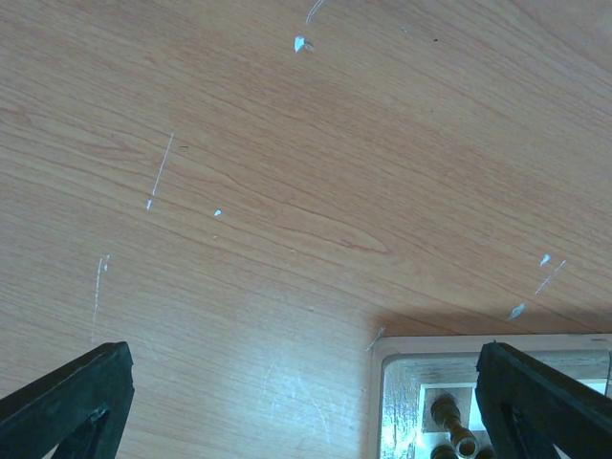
From the viewpoint of this photo, point (571, 50) is 0.221m away.
Along the camera's viewing axis, point (190, 37) is 0.205m out.
In the real scene, point (441, 72) and point (440, 377) are separated by 0.181m, point to point.
The distance between the camera and point (580, 44) comes out to 0.220m.
Point (441, 72) sits 0.218m from the camera.
